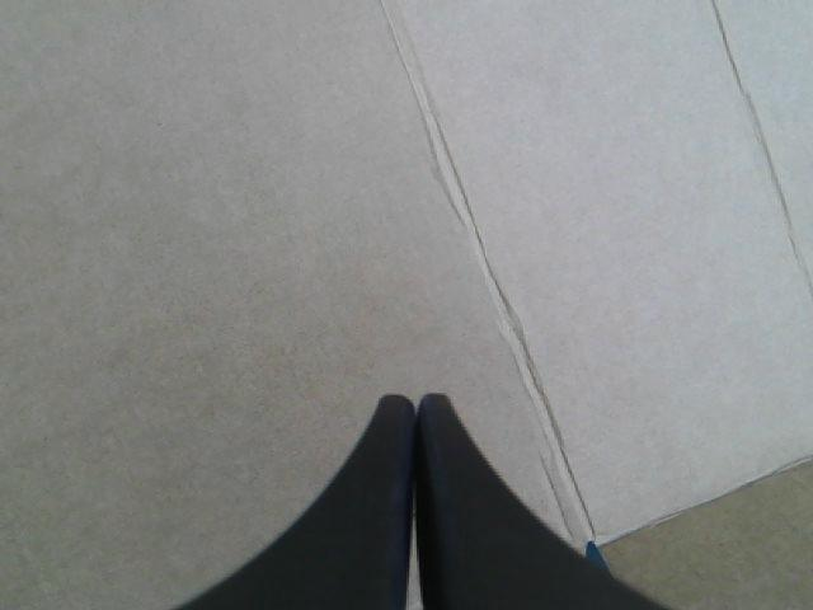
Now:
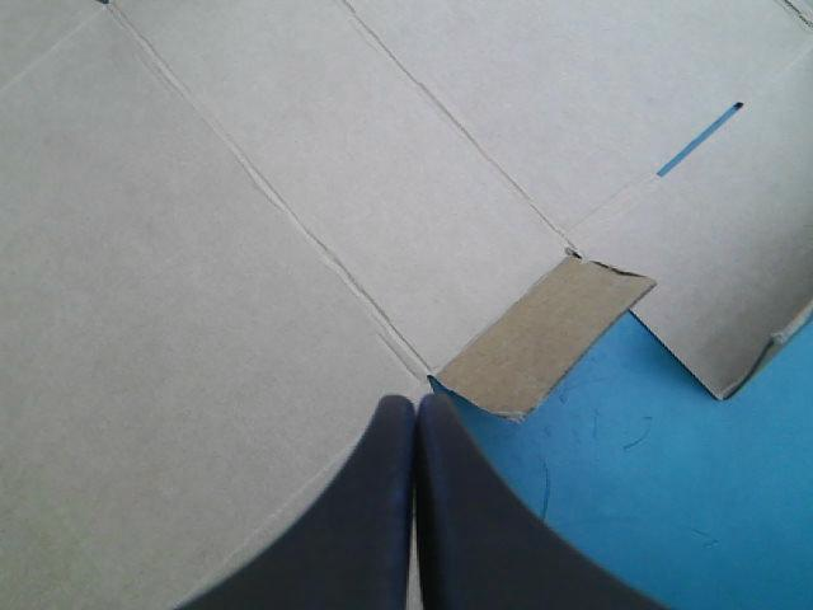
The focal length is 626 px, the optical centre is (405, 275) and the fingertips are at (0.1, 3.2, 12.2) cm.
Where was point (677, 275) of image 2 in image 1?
out of view
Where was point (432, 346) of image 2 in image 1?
[609, 502]
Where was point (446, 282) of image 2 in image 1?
[664, 420]
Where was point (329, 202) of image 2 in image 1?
[538, 238]
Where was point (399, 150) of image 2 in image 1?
[673, 192]
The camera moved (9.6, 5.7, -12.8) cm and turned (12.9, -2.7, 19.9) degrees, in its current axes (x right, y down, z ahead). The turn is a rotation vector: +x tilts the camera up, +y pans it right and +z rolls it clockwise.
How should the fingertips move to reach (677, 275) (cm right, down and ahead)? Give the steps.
Same point in image 1: out of view, so can't triangulate
Estimated depth ≈ 32.4 cm
Right of the camera = (x − centre x) × depth ÷ focal length = (677 − 405) × 32.4 ÷ 626 = 14.1 cm
Down from the camera = (y − centre y) × depth ÷ focal length = (275 − 275) × 32.4 ÷ 626 = 0.0 cm
Offset = (right, down, depth) − fingertips = (14.1, 0.0, 32.4) − (0.1, 3.2, 12.2) = (14.0, -3.2, 20.2) cm
Would closing now pinch that exact spot? no
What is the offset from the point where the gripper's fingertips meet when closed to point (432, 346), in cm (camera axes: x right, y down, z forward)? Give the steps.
Same point in image 1: (609, 502)
Lens distortion: small
With the camera's turn undone = (609, 502) rotated by (-12.9, 2.7, -19.9) degrees = (765, 578)
Disparity in x = 765 − 432 = 333 px
Pixels from centre = 765 − 405 = 360 px
Depth = (focal length × move right − pixels from centre × move ahead) ÷ disparity = (626 × 9.6 − 360 × (-12.8)) ÷ 333 = (6009.6 − (-4608)) ÷ 333 = 10617.6 ÷ 333 = 31.9 cm
Right of the camera = (x − centre x) × depth ÷ focal length = (432 − 405) × 31.9 ÷ 626 = 1.4 cm
Down from the camera = (y − centre y) × depth ÷ focal length = (346 − 275) × 31.9 ÷ 626 = 3.6 cm
Offset = (right, down, depth) − fingertips = (1.4, 3.6, 31.9) − (0.1, 3.2, 12.2) = (1.3, 0.4, 19.7) cm
Would closing now pinch that exact spot? no
